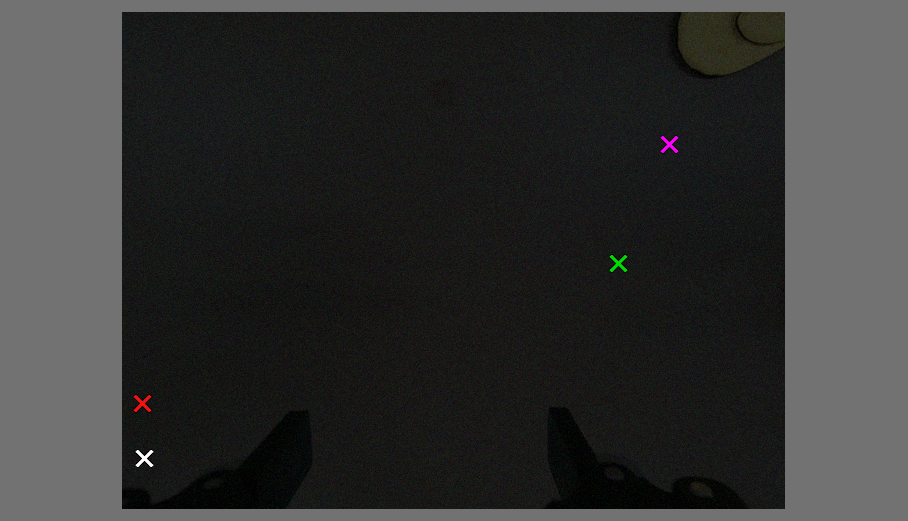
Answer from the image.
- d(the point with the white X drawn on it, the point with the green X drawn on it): 29 in.
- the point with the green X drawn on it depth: 20 in.
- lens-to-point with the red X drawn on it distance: 22 in.
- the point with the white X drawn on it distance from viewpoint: 23 in.
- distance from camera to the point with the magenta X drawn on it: 19 in.
